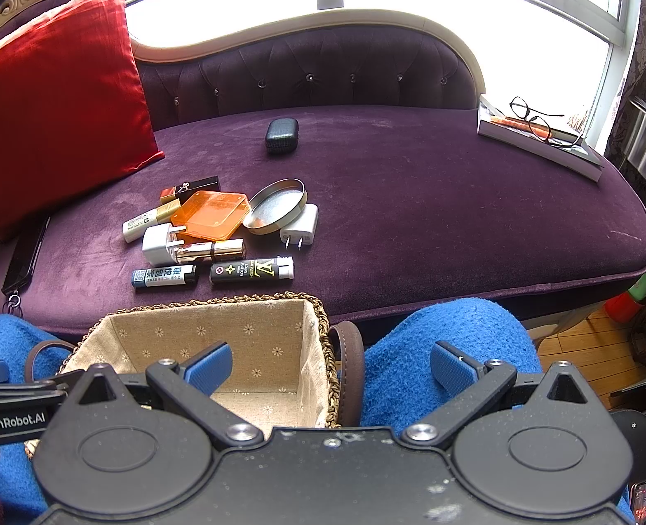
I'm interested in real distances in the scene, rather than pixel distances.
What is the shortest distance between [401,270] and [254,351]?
0.502 feet

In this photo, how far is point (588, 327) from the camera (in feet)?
1.986

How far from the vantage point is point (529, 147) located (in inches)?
16.51

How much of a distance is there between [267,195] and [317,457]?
31.7 cm

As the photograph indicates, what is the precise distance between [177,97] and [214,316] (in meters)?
0.539

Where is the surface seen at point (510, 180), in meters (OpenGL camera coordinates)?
(0.268, 0.120, -0.371)

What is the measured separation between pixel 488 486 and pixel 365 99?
658mm

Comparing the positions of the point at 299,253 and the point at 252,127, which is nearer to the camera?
the point at 299,253

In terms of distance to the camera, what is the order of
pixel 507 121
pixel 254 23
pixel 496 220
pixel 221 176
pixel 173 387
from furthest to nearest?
pixel 254 23
pixel 507 121
pixel 221 176
pixel 496 220
pixel 173 387

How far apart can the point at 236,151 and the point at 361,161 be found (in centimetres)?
19.0

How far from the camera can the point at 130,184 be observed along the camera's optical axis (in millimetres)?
405

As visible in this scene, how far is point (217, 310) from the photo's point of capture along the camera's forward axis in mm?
251

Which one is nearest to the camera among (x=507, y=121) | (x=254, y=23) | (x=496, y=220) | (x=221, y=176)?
(x=496, y=220)

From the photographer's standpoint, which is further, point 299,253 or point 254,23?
point 254,23

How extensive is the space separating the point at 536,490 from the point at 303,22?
2.231 feet

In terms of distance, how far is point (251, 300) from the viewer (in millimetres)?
256

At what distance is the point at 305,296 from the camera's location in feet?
0.809

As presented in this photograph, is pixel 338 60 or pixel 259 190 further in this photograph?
pixel 338 60

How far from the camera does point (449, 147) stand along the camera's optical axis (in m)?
0.428

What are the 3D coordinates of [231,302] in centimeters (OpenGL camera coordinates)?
(-7.9, -3.4, -25.4)

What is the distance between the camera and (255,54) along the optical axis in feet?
1.626

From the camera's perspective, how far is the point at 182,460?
0.044 m

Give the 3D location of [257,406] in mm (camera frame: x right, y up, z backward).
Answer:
(-60, -130, -254)
